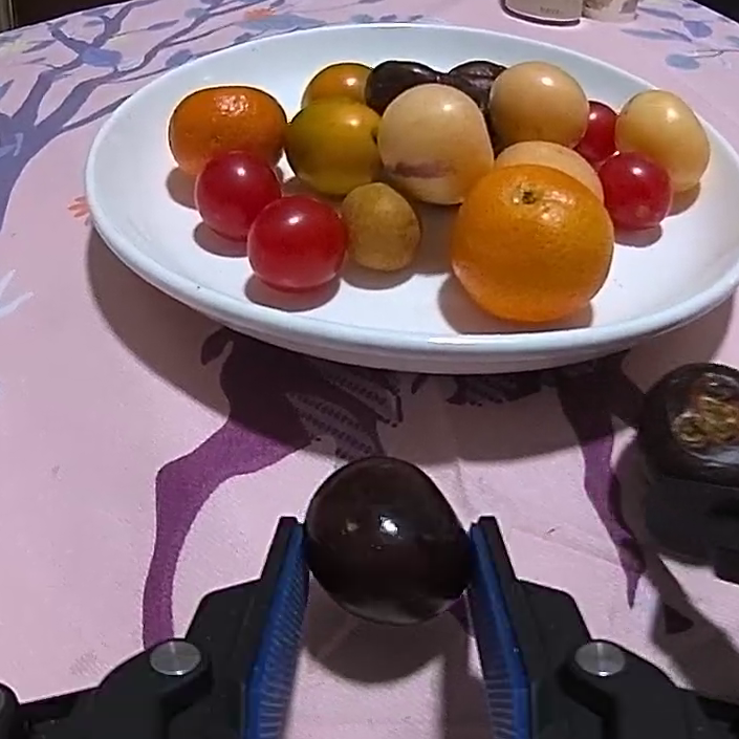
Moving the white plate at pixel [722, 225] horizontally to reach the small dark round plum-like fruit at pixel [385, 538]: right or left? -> left
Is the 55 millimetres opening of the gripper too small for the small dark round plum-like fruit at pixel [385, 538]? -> no
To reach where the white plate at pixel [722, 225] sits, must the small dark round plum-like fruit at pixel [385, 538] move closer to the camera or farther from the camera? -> farther
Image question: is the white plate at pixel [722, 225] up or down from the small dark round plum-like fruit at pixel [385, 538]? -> up
